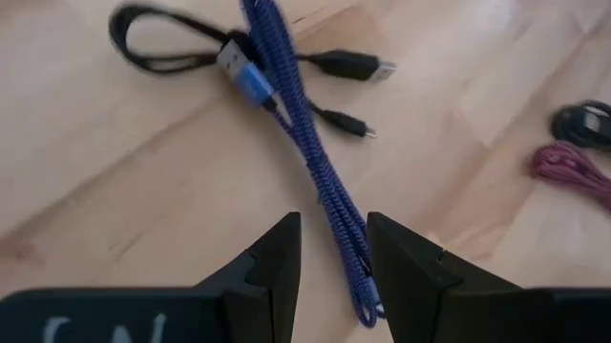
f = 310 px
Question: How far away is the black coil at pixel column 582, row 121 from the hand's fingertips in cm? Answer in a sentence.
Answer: The distance from the fingertips to the black coil at pixel column 582, row 121 is 24.8 cm.

